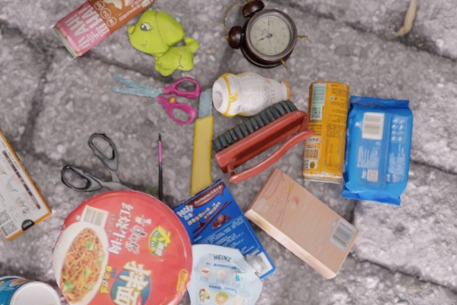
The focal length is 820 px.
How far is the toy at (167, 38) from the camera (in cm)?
118.6
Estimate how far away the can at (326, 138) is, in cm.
119.0
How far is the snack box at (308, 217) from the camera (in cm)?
118.3
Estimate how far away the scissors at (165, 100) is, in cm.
119.2
